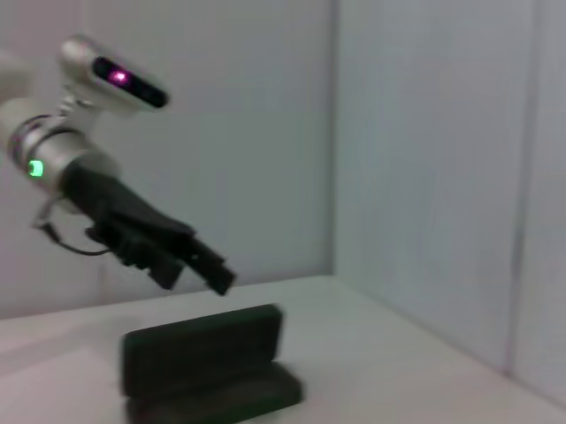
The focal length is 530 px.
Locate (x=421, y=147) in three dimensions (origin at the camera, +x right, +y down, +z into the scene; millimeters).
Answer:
(162, -81, 660)

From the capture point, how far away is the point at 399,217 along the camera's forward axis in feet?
2.345

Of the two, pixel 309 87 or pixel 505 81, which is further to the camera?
pixel 309 87

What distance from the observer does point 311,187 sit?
892mm

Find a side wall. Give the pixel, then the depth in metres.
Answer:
(441,177), 0.629 metres

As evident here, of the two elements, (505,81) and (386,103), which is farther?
(386,103)

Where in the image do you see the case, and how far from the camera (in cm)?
(208,388), 52.4 cm

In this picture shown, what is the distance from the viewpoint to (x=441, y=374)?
56.8cm

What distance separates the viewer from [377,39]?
74.1 centimetres

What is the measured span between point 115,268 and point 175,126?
0.749ft

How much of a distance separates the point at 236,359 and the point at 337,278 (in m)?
0.393

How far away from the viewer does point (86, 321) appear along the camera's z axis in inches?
29.19

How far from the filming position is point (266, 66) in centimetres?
83.2

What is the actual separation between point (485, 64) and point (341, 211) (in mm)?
367

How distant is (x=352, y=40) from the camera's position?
804 millimetres

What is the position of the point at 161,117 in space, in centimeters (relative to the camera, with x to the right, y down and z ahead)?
(-18.6, -14.1, 78.4)

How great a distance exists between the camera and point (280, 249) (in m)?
0.886

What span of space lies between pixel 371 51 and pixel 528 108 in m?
0.302
